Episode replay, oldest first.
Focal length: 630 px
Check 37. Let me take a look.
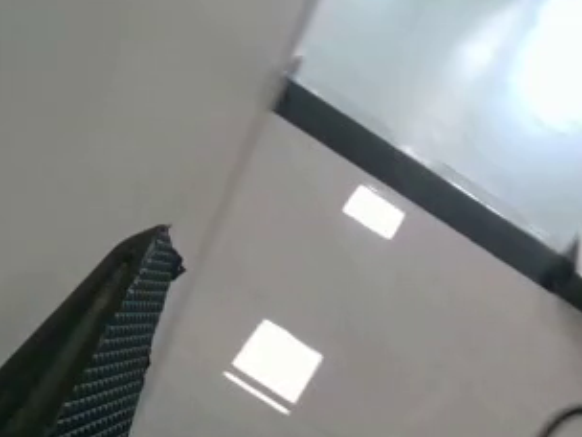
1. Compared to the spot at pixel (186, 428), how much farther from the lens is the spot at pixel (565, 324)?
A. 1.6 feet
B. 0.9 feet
A
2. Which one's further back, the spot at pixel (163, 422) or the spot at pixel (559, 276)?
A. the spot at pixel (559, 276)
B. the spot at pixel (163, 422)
A
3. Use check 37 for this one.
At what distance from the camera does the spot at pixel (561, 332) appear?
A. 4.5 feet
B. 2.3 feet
A
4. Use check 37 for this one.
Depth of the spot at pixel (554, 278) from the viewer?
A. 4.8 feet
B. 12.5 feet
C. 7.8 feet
A
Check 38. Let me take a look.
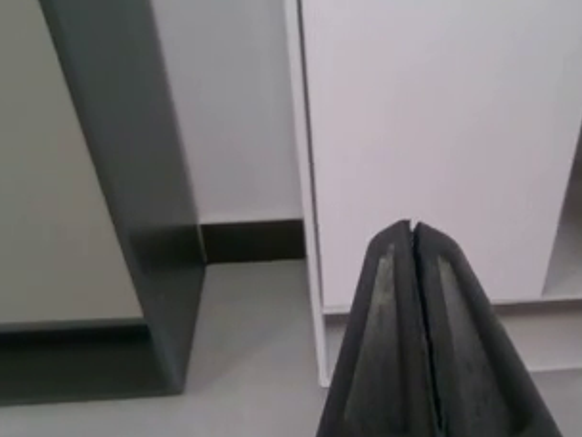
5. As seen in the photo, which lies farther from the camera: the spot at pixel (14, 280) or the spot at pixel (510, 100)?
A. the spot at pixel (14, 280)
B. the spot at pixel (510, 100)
A
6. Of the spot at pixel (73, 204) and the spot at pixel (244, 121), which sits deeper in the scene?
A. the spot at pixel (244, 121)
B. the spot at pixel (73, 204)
A
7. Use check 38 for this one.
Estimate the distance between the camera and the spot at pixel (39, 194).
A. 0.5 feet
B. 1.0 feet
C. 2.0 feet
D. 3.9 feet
C
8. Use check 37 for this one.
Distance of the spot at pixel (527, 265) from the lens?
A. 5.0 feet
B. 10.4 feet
A
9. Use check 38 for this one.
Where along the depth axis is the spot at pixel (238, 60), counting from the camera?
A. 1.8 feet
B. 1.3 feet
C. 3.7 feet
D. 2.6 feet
D
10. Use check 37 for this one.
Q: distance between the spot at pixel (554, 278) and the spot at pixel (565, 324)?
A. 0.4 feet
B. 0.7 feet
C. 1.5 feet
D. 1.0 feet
A
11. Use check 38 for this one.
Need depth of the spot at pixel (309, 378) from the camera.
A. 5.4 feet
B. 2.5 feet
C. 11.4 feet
B
